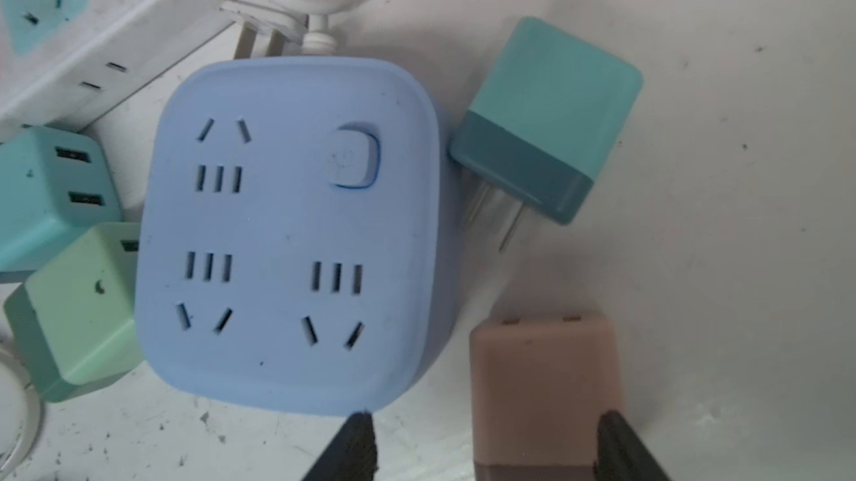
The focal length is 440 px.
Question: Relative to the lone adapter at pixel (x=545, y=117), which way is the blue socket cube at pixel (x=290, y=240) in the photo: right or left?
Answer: left

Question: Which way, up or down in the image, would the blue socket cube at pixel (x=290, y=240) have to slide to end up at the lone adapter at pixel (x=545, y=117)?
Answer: up

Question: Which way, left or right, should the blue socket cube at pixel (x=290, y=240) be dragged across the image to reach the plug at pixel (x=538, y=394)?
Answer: right

